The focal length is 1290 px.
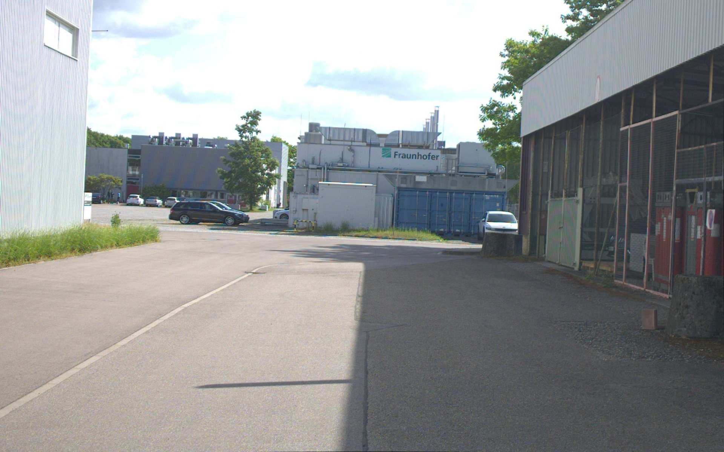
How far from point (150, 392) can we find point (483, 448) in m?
3.49

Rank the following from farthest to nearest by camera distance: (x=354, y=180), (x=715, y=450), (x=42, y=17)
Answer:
(x=354, y=180) > (x=42, y=17) > (x=715, y=450)

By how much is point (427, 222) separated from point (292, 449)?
62.7m

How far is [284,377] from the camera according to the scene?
11.6 m

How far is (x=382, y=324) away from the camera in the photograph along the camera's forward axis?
16.8 metres

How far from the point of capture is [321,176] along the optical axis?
252 feet

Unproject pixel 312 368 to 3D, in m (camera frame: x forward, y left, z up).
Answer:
(12.26, 0.44, -1.39)

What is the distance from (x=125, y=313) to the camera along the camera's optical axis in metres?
17.4

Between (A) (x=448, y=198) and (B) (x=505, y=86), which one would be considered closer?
(B) (x=505, y=86)

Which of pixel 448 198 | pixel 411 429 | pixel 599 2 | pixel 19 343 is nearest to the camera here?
pixel 411 429

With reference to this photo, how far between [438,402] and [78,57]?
102ft

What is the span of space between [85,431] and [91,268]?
58.5 feet

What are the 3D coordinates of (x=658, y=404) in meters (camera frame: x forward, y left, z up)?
(10.30, -2.38, -1.45)

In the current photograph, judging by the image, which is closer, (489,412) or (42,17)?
(489,412)

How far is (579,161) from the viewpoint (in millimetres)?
34298

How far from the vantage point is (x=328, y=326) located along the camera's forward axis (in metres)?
16.4

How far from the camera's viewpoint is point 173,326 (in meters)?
16.3

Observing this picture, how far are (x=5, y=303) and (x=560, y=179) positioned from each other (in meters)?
27.3

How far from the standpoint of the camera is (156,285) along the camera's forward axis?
2303 cm

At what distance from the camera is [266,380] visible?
37.4 ft

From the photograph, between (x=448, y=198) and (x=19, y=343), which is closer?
(x=19, y=343)

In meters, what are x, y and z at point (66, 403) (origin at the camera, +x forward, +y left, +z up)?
(10.18, 2.31, -1.43)

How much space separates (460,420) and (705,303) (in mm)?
6903
